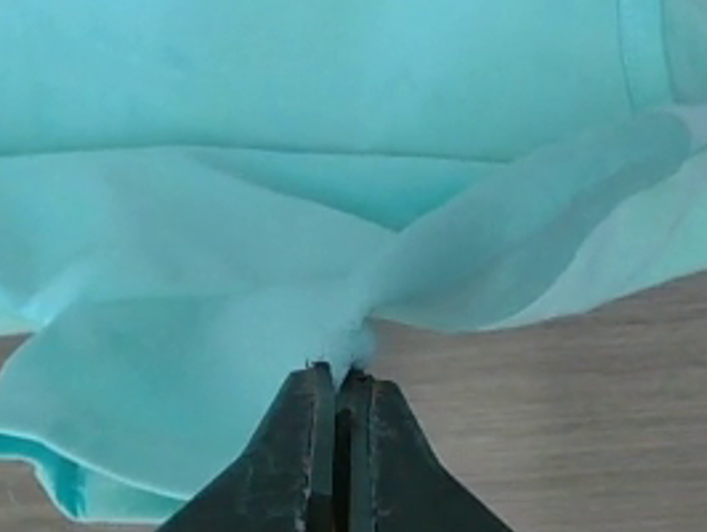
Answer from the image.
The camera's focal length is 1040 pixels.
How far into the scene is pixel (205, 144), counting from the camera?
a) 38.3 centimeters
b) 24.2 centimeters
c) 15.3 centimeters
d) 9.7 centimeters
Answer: a) 38.3 centimeters
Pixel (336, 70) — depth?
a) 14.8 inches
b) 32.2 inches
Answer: a) 14.8 inches
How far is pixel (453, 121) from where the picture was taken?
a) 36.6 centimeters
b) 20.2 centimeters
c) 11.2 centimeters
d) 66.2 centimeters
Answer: a) 36.6 centimeters
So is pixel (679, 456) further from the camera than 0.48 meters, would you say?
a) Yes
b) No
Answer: b) No
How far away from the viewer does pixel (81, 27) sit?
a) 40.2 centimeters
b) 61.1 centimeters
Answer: a) 40.2 centimeters
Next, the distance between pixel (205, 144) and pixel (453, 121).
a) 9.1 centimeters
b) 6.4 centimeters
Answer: a) 9.1 centimeters
